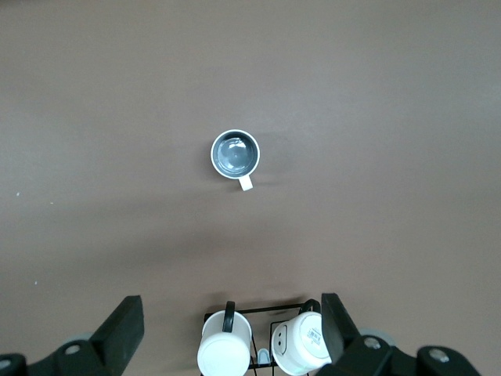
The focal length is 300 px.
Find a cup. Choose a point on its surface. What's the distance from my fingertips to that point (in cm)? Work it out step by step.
Where the fingertips would meet: pixel (232, 299), depth: about 16.4 cm
Cup: pixel (223, 356), depth: about 50.0 cm
Ahead = object depth - fingertip depth = 50.0 - 16.4 = 33.6 cm
Right of the fingertips: about -3.7 cm
Down from the fingertips: about 21.8 cm
Total distance = sqrt(ahead^2 + right^2 + down^2) = sqrt(33.6^2 + (-3.7)^2 + 21.8^2) = 40.2 cm
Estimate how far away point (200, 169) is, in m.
0.609
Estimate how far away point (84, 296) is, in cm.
63.5
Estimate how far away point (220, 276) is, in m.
0.639
